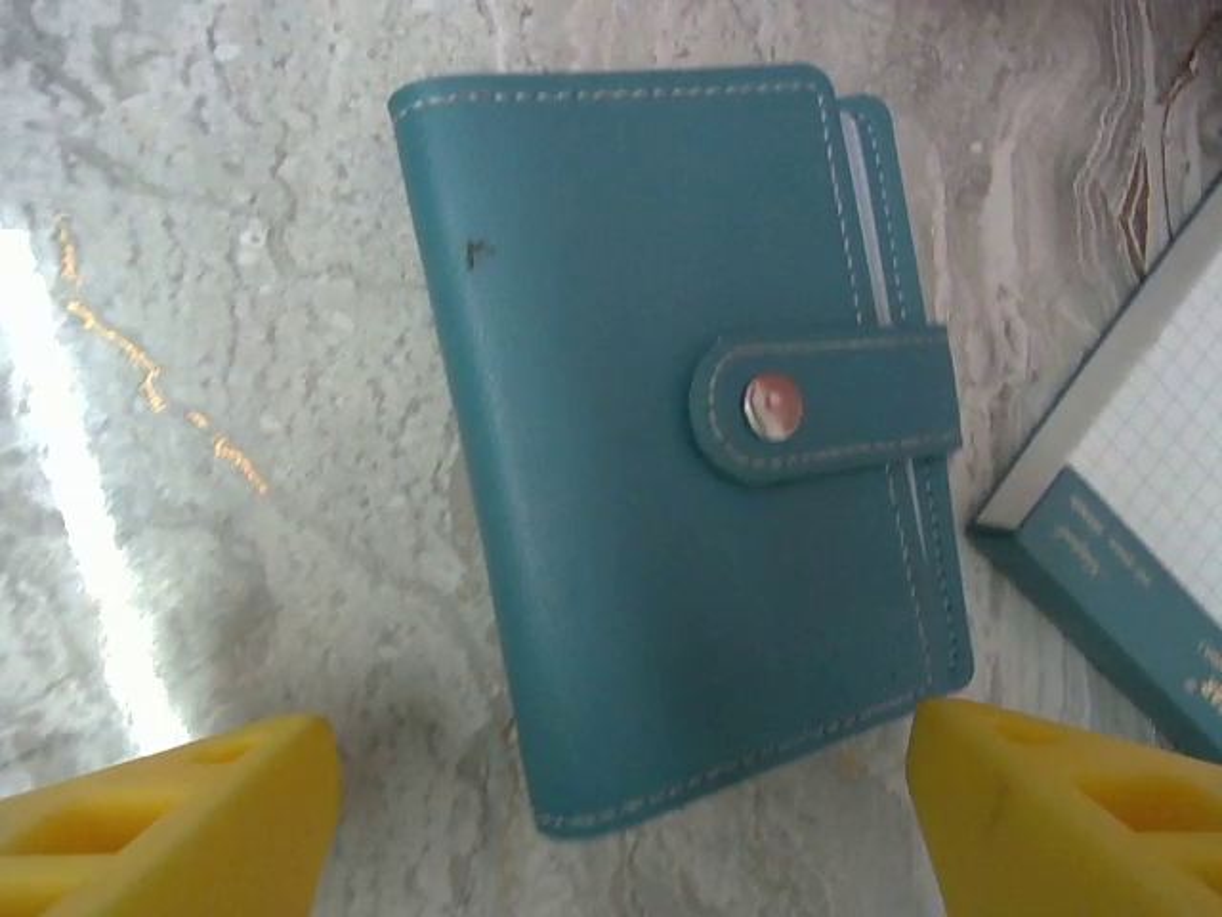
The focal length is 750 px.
The teal wallet has a width of 0.077m.
The distance between the lens and the teal wallet is 0.108m.
In this image, the depth of the navy notebook is roughly 0.130m.
